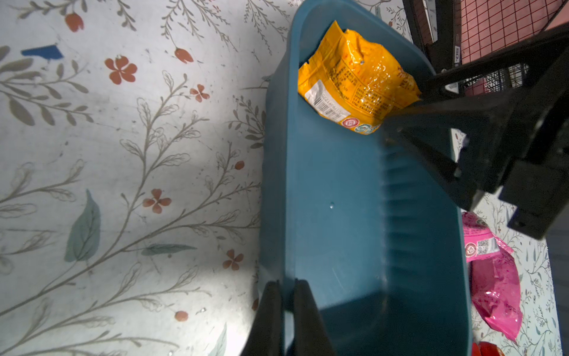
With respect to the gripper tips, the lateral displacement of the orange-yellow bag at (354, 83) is six centimetres to the right.
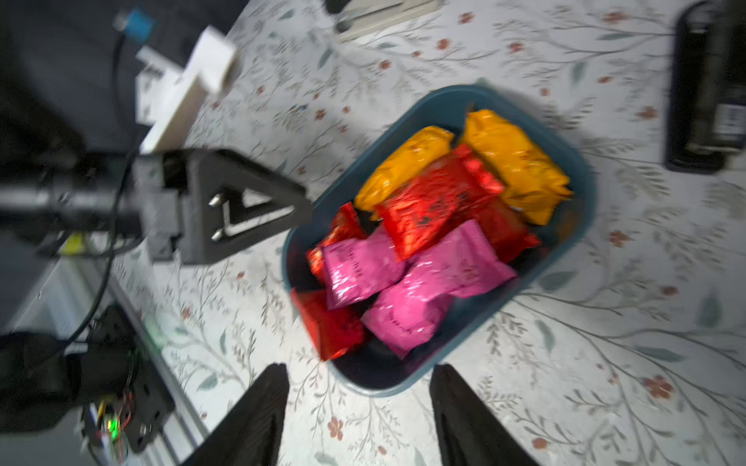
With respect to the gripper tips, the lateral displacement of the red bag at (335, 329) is two centimetres to the left.
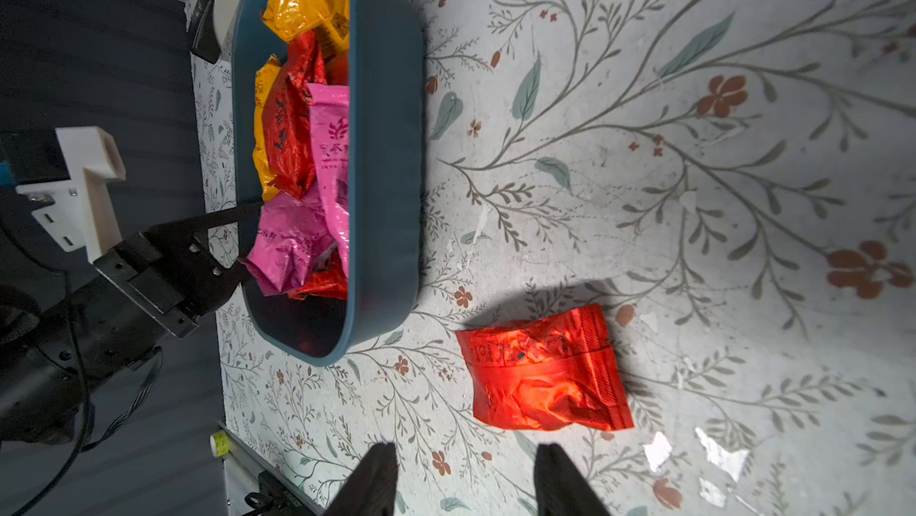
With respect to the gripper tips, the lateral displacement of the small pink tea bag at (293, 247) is twelve centimetres to the left.
